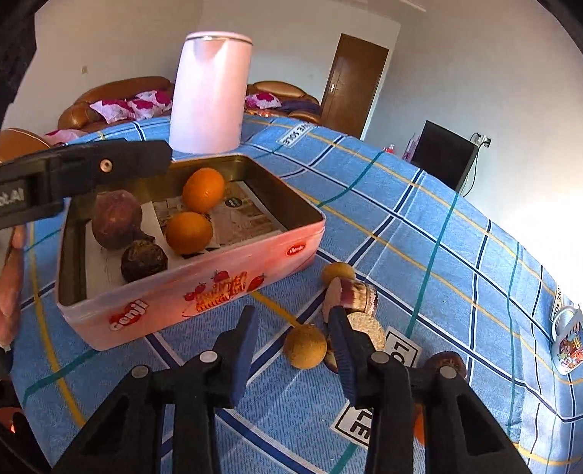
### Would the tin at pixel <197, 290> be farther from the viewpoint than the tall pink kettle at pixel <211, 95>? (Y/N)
N

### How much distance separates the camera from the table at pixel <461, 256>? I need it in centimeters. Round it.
about 27 centimeters

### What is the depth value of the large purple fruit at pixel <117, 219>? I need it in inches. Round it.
about 6 inches

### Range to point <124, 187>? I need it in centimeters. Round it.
about 19 centimeters

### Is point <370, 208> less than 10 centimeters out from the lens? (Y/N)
N

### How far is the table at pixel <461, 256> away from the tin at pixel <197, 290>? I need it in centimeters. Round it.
about 33 centimeters

